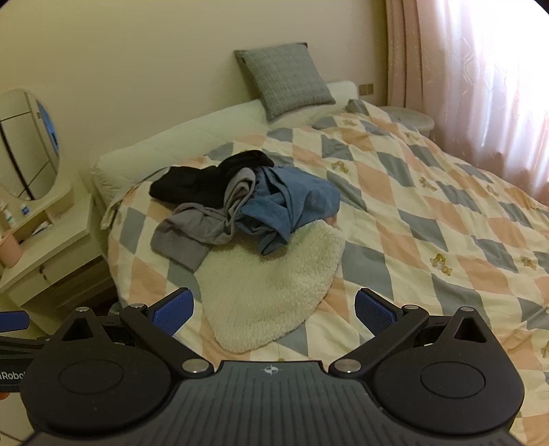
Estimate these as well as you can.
How much greater is the camera distance to the spot at (331, 67) than to the spot at (217, 91)?
9.1 inches
Depth to the spot at (202, 61), please.
38.8 inches
Camera-to-spot at (272, 222) range?
21.5 inches
Measure how far the spot at (204, 143) and the spot at (65, 131) are from each other.
26.3 inches
i need the depth for the spot at (204, 143)
39.9 inches
I need to know if the spot at (213, 155) is closer than 30 inches to the camera. Reply YES or NO.
NO
